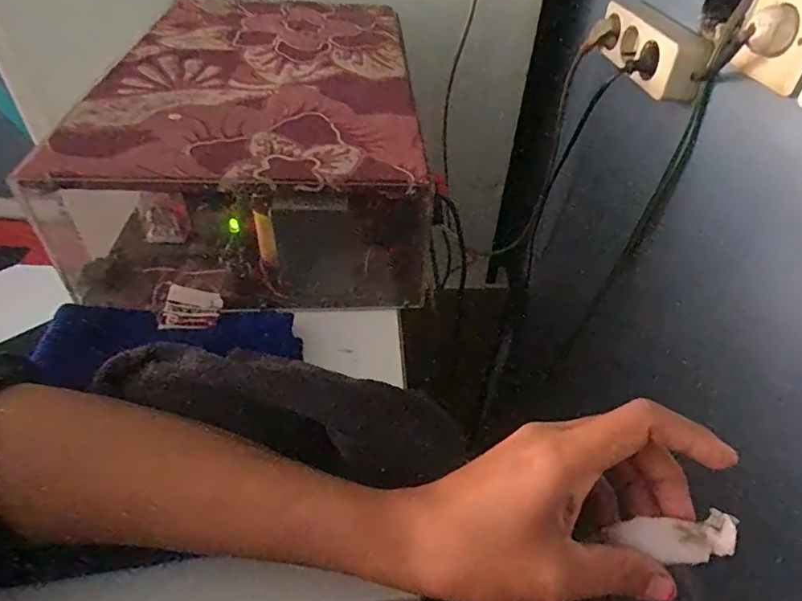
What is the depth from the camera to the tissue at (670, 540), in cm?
22.1
